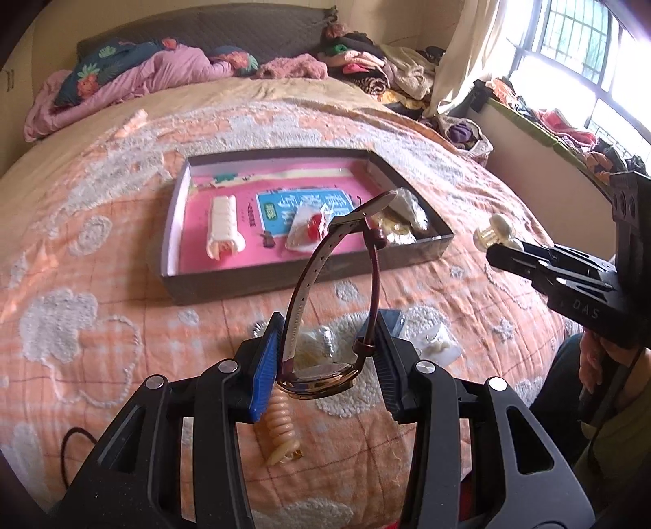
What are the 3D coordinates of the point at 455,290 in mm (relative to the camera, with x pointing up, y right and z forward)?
(-36, 151, 263)

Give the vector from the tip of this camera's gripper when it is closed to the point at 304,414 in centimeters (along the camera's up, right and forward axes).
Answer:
(-8.0, -1.5, 3.0)

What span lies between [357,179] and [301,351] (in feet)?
0.980

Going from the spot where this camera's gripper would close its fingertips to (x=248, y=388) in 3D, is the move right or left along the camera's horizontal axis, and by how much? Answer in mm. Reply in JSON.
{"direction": "left", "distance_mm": 24}

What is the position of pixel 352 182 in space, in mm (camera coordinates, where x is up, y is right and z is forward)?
(120, 43, 377)

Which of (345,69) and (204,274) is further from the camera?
(345,69)

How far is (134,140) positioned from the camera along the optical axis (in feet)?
1.361

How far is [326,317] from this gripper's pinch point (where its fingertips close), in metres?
0.087

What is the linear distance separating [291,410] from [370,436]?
63 mm

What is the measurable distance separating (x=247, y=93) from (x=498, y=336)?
1063 millimetres

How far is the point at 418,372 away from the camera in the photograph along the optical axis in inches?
2.81

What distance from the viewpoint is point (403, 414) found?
0.204 feet

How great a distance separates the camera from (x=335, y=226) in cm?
10.7

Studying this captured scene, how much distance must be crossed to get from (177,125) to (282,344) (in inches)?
25.47

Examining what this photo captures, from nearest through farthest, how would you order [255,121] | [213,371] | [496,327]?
[213,371] < [496,327] < [255,121]

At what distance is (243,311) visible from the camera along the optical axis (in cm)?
20.4

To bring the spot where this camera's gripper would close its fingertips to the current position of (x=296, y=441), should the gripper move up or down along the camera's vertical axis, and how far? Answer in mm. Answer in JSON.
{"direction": "down", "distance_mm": 90}

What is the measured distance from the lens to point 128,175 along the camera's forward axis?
0.316 m

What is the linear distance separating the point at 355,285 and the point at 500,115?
196.8cm

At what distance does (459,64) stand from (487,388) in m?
2.002

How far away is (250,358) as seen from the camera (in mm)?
82

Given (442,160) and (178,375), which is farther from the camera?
(442,160)

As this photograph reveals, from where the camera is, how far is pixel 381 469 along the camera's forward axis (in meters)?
0.137

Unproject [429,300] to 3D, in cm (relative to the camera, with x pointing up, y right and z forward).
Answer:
(-4.4, 11.2, 25.1)

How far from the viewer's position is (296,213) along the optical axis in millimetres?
285

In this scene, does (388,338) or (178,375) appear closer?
(388,338)

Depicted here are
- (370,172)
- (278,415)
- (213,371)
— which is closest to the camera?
(213,371)
